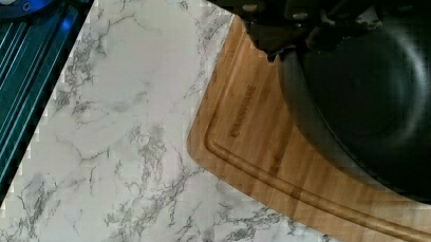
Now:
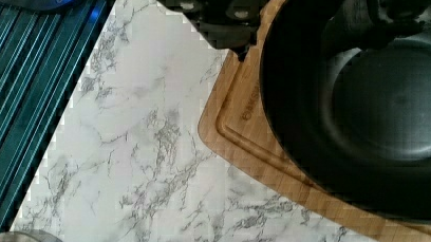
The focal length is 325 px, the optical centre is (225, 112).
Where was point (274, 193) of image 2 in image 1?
[262, 206]
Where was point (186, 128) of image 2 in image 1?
[172, 144]
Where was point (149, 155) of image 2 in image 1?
[134, 172]
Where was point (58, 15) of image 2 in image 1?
[24, 23]
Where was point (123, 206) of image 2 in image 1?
[108, 224]
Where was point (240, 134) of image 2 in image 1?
[229, 151]
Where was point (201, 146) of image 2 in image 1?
[188, 162]
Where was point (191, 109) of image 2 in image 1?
[176, 125]
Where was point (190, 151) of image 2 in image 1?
[177, 167]
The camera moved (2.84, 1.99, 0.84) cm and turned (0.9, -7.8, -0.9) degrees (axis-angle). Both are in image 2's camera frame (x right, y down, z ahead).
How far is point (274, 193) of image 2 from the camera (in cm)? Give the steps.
Match in image 1: (262, 206)
Lens distortion: small
Without the rotation = (262, 206) rotated by (-0.9, 7.8, 0.9) degrees = (307, 215)
Shift in x = 307 - 274 = 33 px
Pixels from centre = 307 - 225 = 82 px
Depth = (focal length * move right - pixels from centre * move ahead) / shift = (325 * 2.84 - 82 * 0.84) / 33 = (923 - 68.88) / 33 = 854.12 / 33 = 25.9 cm
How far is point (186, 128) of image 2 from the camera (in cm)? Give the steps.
Match in image 1: (172, 144)
Lens distortion: small
Without the rotation = (172, 144) rotated by (-0.9, 7.8, 0.9) degrees = (216, 148)
Shift in x = 216 - 186 = 30 px
Pixels from centre = 216 - 225 = -9 px
Depth = (focal length * move right - pixels from centre * move ahead) / shift = (325 * 2.84 - (-9) * 0.84) / 30 = (923 - (-7.56)) / 30 = 930.56 / 30 = 31.0 cm
